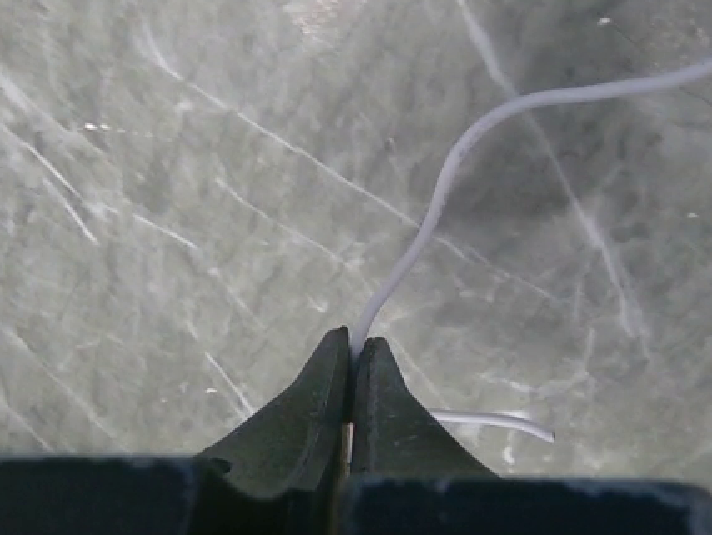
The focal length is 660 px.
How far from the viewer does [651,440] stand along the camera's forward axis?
0.623 ft

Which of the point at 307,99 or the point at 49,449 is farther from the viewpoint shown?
the point at 49,449

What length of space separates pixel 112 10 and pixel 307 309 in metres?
0.094

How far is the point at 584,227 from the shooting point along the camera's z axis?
15.8cm

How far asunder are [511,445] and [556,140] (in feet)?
0.341

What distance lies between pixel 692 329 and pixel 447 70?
0.092 meters

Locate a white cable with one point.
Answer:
(524,107)

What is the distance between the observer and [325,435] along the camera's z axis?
0.286 feet

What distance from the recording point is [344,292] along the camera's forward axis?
0.621 feet

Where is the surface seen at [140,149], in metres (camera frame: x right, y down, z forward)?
(-0.058, -0.032, 0.181)

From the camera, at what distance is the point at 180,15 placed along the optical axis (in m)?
0.156

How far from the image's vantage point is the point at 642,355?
0.570 feet

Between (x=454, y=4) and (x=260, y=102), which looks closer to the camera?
(x=454, y=4)

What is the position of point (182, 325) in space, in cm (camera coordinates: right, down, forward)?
(-5.6, 1.9, 21.5)

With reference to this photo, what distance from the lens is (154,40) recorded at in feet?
0.531

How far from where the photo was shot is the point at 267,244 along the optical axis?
18.7 cm

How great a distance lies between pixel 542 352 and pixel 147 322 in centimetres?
12.7

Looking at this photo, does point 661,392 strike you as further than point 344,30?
Yes
